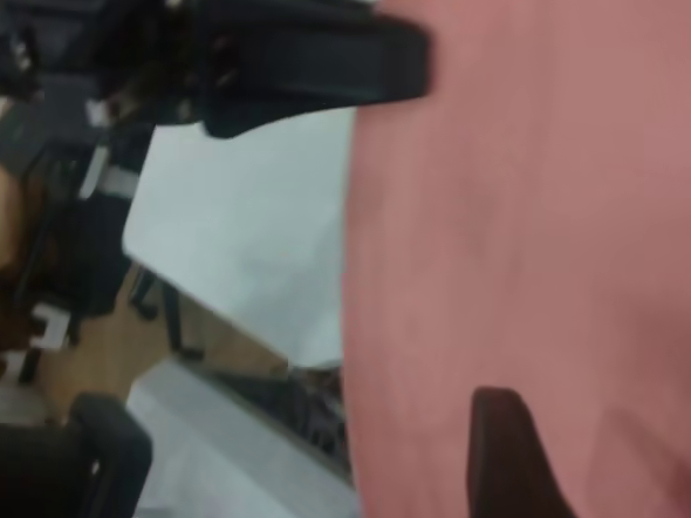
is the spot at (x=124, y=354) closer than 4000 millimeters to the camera Yes.
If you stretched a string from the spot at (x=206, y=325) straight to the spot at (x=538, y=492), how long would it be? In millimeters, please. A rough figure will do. 1632 millimeters.
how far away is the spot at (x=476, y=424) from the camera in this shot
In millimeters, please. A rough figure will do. 114 millimeters.
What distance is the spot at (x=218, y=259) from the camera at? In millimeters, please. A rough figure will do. 631 millimeters.
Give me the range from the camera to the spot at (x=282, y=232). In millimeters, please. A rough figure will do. 569 millimeters.
